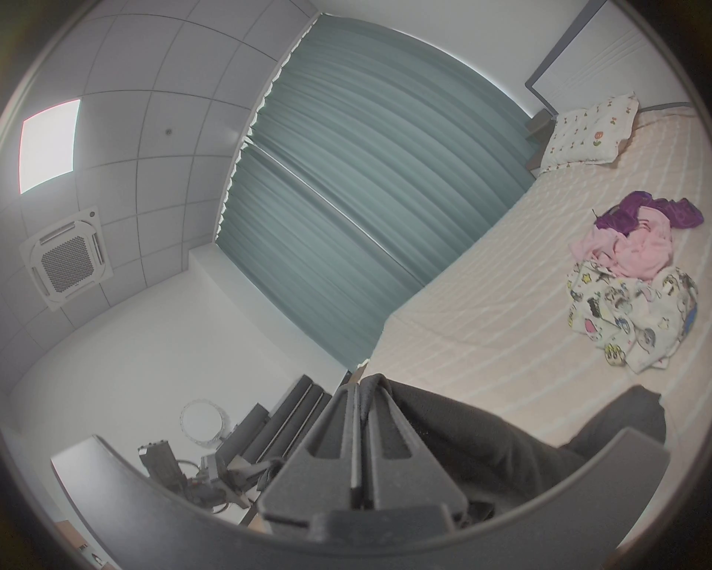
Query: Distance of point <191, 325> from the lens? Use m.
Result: 2.018 m
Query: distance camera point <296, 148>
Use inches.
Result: 63.1 in
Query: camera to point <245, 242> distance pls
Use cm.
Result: 235.2 cm
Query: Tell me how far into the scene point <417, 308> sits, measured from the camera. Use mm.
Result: 1213 mm
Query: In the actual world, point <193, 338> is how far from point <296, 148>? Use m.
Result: 2.516 m
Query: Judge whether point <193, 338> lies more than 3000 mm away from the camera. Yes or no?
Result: no
